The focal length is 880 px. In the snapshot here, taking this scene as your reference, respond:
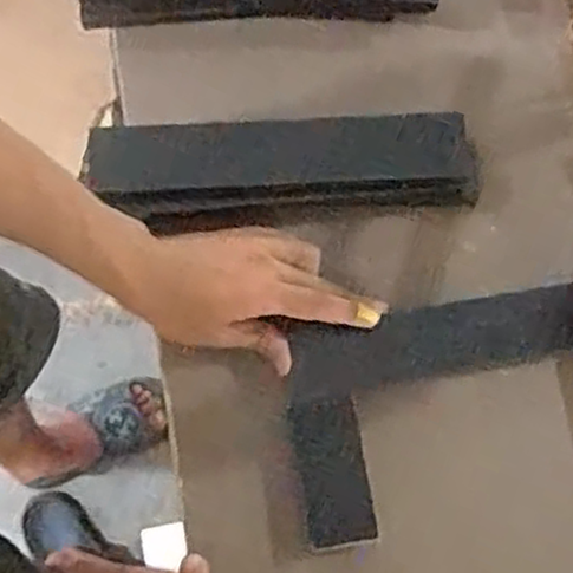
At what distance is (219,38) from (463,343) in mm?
333

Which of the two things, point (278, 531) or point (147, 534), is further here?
point (147, 534)

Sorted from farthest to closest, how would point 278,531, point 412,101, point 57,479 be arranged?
point 57,479 → point 412,101 → point 278,531

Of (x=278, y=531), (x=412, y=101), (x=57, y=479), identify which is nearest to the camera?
(x=278, y=531)

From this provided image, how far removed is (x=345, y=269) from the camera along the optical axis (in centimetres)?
68.9

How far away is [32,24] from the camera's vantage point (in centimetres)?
163.2

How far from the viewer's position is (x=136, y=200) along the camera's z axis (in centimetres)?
67.7

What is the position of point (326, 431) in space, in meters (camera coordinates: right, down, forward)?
(0.031, 0.111, 0.666)

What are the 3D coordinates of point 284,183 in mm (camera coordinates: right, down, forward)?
(-2, -79, 677)

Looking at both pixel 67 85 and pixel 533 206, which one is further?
pixel 67 85

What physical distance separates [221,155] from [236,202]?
38mm

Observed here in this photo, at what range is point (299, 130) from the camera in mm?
676

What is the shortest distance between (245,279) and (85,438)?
3.252ft

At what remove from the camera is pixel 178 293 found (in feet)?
2.064

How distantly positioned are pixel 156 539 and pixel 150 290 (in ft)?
3.383

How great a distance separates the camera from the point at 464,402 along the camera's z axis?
0.672 meters

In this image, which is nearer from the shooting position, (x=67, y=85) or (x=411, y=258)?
(x=411, y=258)

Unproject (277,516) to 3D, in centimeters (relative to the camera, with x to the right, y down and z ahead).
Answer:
(-0.7, 17.3, 65.9)

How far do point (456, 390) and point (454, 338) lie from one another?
0.040 meters

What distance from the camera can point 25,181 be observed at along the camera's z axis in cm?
58.1

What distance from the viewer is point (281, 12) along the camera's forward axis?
0.738 metres

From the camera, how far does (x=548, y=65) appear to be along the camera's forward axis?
2.431 feet

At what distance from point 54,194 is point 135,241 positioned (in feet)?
0.210
